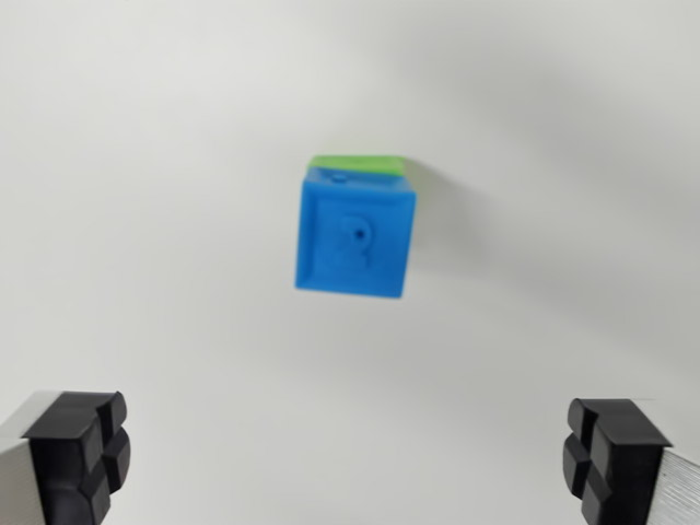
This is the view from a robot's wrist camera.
(1) What's the z-distance of the spot at pixel (289,98) from the camera in millimetres? No need to be exact.
Solution: 347 millimetres
(2) What's the z-distance of the spot at pixel (532,249) from the camera in millimetres? No need to be exact.
Solution: 373 millimetres
(3) What's the z-distance of the spot at pixel (30,166) from the camera in millimetres? No need to be exact.
Solution: 360 millimetres
(4) What's the z-distance of the spot at pixel (656,30) from the camera in millimetres? No need to be exact.
Solution: 334 millimetres
(5) What's the z-distance of the spot at pixel (319,130) from the camera in millimetres? No need to be exact.
Solution: 352 millimetres
(6) What's the z-distance of the spot at pixel (623,361) from the camera in millimetres? No need to be exact.
Solution: 397 millimetres
(7) Please tell me the depth of the spot at pixel (290,420) as seen from the camera. Report lengths in millimetres. No need to be exact.
Solution: 413 millimetres
